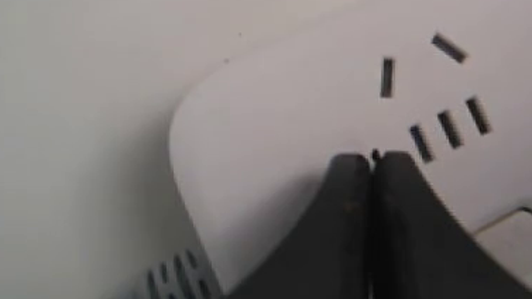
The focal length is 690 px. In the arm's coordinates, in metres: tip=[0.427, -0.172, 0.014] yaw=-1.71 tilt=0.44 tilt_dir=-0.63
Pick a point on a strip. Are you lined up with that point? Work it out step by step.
Strip: at (297, 96)
Going straight down, the gripper lands at: (334, 194)
Error right in the picture ~ -0.011 m
Error up in the picture ~ 0.024 m
Picture right, in the arm's axes = (cos(yaw), sin(yaw)) = (cos(-1.71), sin(-1.71)) = (-0.139, -0.990)
Picture up, in the arm's axes = (-sin(yaw), cos(yaw)) = (0.990, -0.139)
Move = error right * picture right + error up * picture up = -0.011 * (-0.139, -0.990) + 0.024 * (0.990, -0.139) = (0.025, 0.008) m
Goal = tip + move = (0.427, -0.172) + (0.025, 0.008) = (0.452, -0.164) m
Length of the move = sqrt(0.025**2 + 0.008**2) = 0.026 m
Lined up (within 0.02 m)? 0.026 >= 0.02, so no
